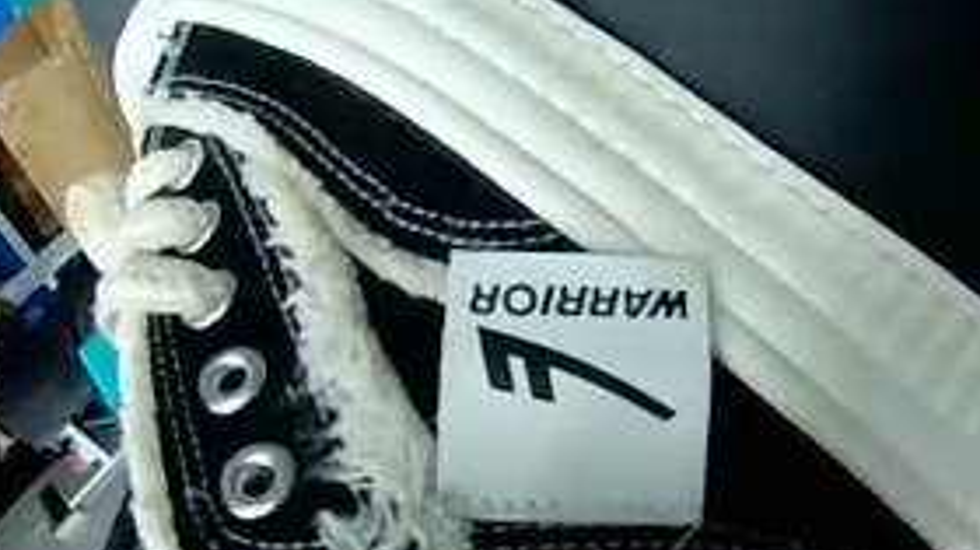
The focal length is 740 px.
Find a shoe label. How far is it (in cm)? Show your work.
Position in the image: (575, 355)
Endpoints: (443, 384), (709, 392)
Span in the image = sqrt((709 - 443)^2 + (392 - 384)^2) = 266 px
Real span: about 3.4 cm
Depth = focal length * real span / span in the image = 740 * 3.4 / 266 = 9.5 cm
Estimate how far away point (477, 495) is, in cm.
9.1
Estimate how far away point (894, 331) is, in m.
0.092
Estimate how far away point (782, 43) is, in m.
0.092
